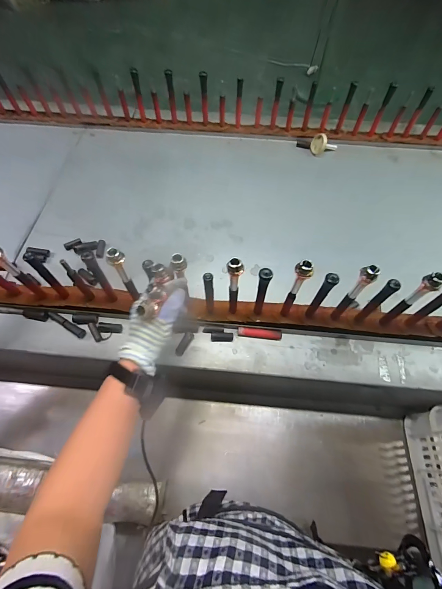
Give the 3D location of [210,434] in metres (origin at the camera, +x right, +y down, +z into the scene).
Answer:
(-0.025, 0.331, 0.664)

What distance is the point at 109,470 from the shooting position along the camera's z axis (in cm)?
34.5

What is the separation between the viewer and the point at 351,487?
630mm

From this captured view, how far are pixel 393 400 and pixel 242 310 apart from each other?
17.99 inches

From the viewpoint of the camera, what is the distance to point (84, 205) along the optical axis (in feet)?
2.554

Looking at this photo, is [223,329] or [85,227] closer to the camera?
[223,329]

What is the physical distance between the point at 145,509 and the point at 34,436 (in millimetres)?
380

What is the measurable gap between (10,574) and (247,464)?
1.629 ft

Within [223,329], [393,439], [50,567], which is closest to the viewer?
[50,567]

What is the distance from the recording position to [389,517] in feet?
1.970

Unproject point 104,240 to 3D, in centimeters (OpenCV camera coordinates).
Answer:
(-29.5, -13.5, 71.1)

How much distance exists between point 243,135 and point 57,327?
808mm

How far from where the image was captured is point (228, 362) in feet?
1.867

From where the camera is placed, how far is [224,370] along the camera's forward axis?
0.560m

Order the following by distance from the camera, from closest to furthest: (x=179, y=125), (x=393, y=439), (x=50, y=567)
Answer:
(x=50, y=567), (x=393, y=439), (x=179, y=125)

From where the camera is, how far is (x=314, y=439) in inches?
26.65

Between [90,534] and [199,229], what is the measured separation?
1.995 ft

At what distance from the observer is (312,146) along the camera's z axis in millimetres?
917

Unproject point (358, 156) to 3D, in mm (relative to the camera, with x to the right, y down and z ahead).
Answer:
(460, -461, 943)

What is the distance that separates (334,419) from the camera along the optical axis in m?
0.691

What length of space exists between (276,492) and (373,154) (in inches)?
40.68

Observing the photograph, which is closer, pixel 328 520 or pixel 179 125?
pixel 328 520

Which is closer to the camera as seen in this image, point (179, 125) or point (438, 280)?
point (438, 280)
